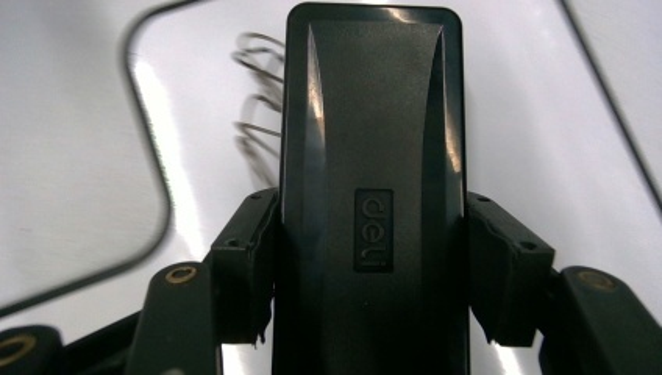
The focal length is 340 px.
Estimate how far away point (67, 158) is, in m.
0.117
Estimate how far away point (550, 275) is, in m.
0.062
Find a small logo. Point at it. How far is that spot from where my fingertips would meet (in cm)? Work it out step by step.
Where the fingertips would meet: at (357, 207), depth ≈ 11.2 cm
Small logo: at (373, 200), depth ≈ 7.7 cm
Forward = object depth − fingertip depth = 7.7 − 11.2 = -3.5 cm
Right of the fingertips ≈ 0.1 cm
Down from the fingertips ≈ -0.3 cm
Straight-line distance = √(forward² + right² + down²) = √((-3.5)² + 0.1² + (-0.3)²) = 3.5 cm
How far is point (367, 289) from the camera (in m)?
0.075
